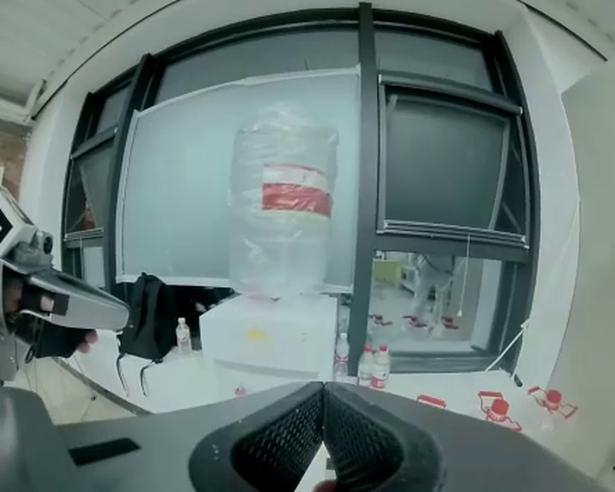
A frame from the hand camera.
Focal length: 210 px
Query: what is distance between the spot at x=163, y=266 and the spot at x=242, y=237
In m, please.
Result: I get 1.132 meters.
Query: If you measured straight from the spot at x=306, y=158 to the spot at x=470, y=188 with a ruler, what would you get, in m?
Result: It's about 1.049 meters.
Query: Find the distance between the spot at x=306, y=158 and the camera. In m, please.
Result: It's roughly 0.437 meters from the lens.
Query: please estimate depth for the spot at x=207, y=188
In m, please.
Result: That's 1.176 meters.
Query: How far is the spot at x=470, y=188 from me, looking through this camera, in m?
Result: 0.969 meters, roughly.
